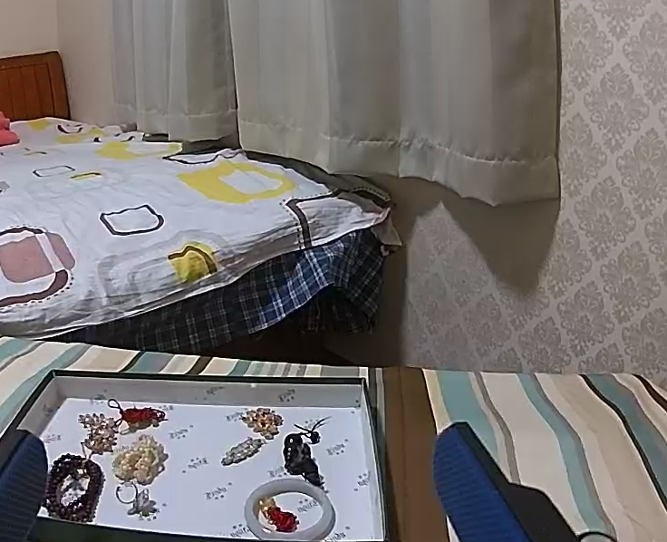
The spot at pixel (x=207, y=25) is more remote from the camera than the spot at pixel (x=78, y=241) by 0.45 m.
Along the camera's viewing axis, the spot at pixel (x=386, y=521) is 0.37 m out.
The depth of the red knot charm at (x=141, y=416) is 0.50 m.
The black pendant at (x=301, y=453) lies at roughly 0.46 m from the camera.
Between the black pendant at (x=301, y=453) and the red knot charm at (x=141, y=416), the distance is 0.16 m.
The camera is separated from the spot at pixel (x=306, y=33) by 1.07 m.
